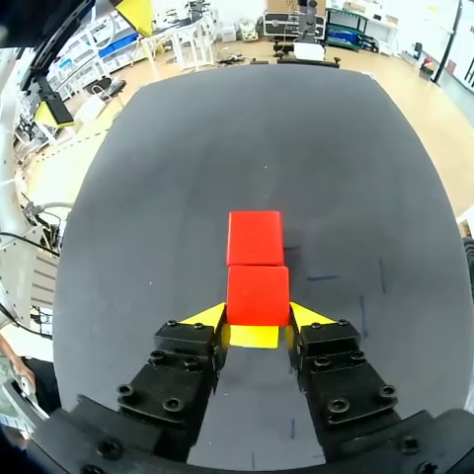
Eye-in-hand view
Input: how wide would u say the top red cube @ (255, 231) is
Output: 2.8 centimeters.
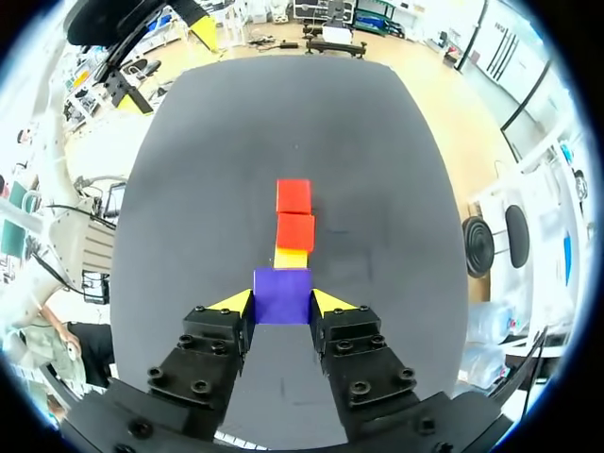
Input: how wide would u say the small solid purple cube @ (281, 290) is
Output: 2.9 centimeters.
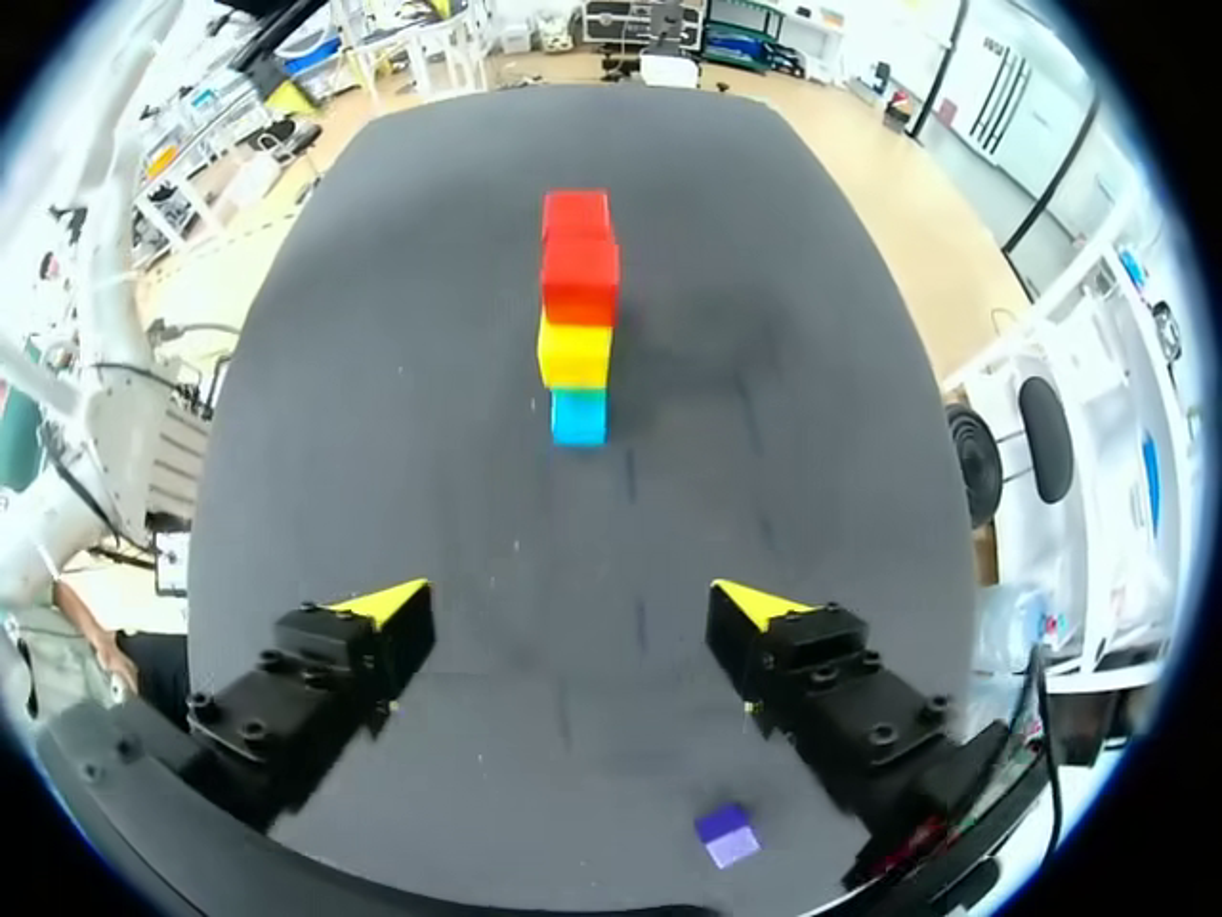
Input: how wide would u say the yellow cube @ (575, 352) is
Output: 3.0 centimeters.
